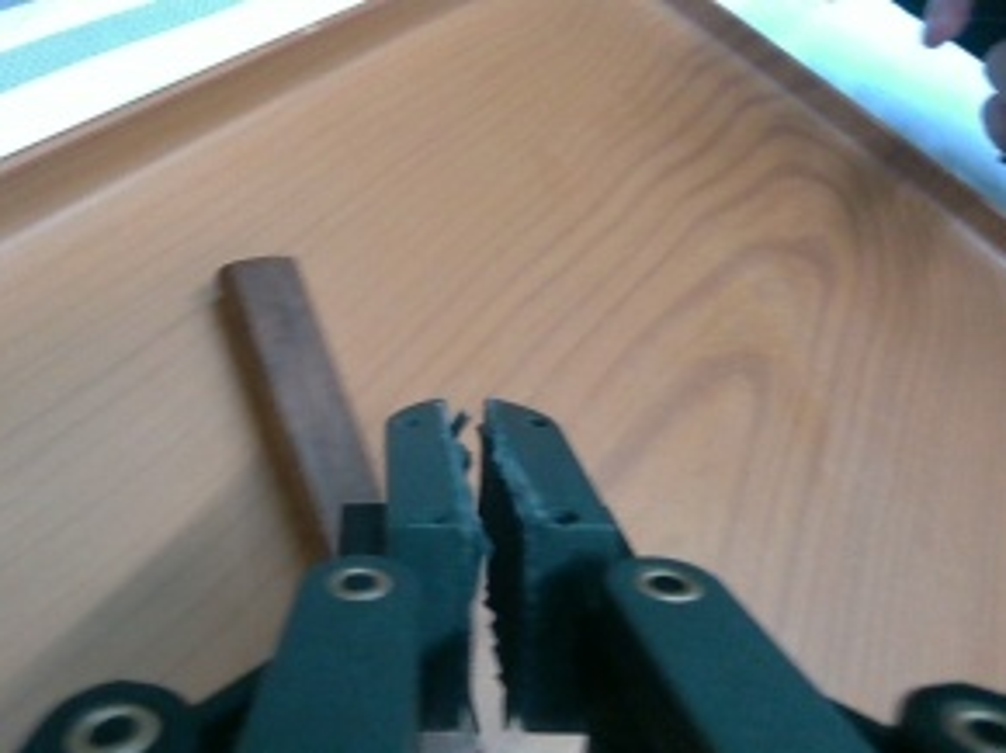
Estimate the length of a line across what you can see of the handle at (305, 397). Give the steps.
True size ≈ 1.6 cm
Edge pixels: (259, 415), (340, 384)
Size in the image = √((340 - 259)² + (415 - 384)²) = 87 px
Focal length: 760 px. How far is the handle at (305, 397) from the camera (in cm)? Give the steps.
Distance = focal length × true size / size in the image = 760 × 1.6 / 87 = 14.0 cm
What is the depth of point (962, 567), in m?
0.188
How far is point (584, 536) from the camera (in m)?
0.075
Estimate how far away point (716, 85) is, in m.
0.284
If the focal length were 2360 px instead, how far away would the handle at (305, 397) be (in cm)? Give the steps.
Distance = focal length × true size / size in the image = 2360 × 1.6 / 87 = 43.4 cm
